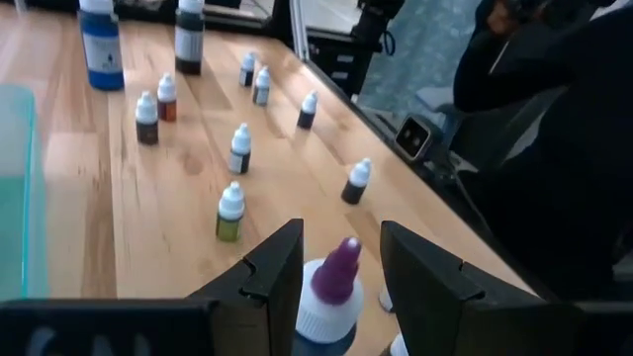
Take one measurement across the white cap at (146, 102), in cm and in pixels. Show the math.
Physical size ≈ 2.9 cm
Edge pixels: (146, 91), (146, 124)
Size in pixels = 124 − 91 = 33 px
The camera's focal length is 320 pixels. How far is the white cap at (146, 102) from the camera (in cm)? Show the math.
Distance = focal length × physical size / size in pixels = 320 × 2.9 / 33 = 28.1 cm
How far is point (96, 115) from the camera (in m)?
0.314
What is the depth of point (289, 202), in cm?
29.0
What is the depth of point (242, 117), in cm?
38.6
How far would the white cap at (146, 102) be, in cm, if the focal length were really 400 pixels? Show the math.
Distance = focal length × physical size / size in pixels = 400 × 2.9 / 33 = 35.2 cm
